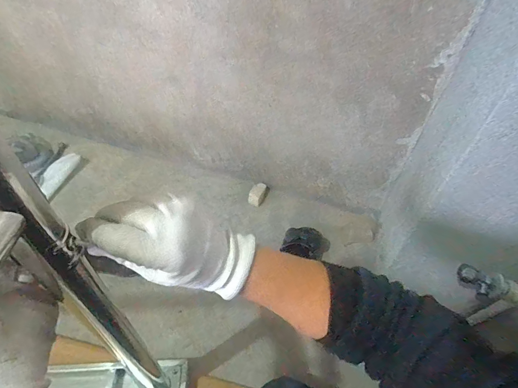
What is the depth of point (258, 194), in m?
1.036
